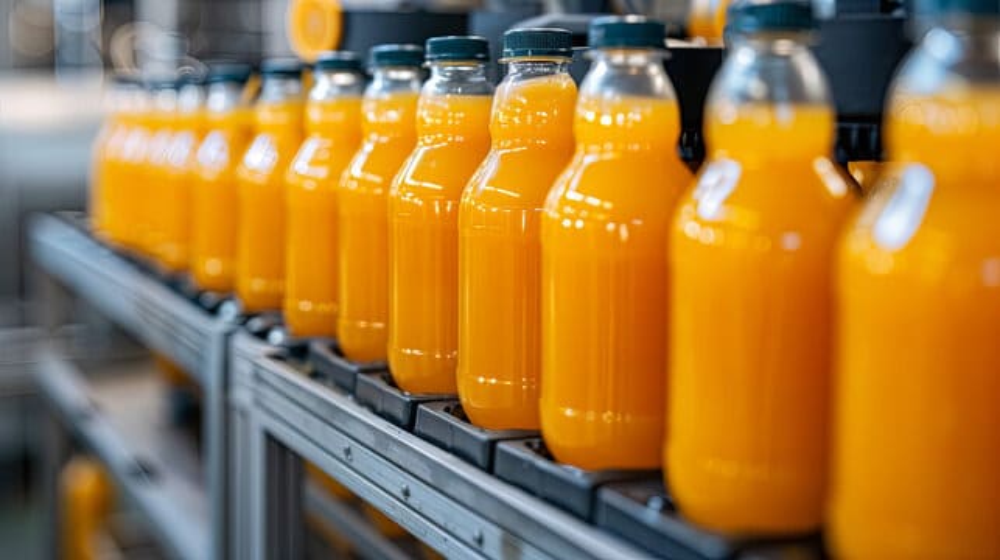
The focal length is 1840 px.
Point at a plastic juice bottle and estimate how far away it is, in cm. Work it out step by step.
Position in the image: (610, 257)
Edges: (594, 469), (632, 17)
Size in the image = √((632 - 594)² + (469 - 17)²) = 454 px
Actual size ≈ 22.0 cm
Depth = focal length × actual size / size in the image = 1840 × 22.0 / 454 = 89.2 cm
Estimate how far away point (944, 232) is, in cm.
73.8
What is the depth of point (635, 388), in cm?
89.7
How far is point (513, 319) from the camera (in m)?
0.98
